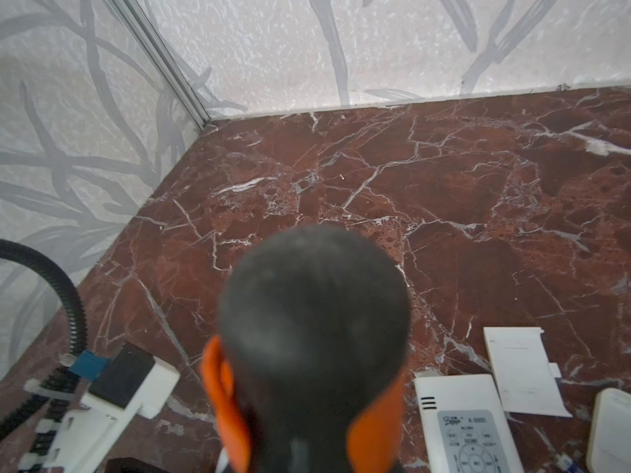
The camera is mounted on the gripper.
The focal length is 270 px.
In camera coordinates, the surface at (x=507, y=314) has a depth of 23 cm.
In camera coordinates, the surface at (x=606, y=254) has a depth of 23 cm.
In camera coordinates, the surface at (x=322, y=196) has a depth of 38 cm.
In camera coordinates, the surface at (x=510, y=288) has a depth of 24 cm.
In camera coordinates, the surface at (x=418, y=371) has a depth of 23 cm.
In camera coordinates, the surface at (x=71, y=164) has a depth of 48 cm.
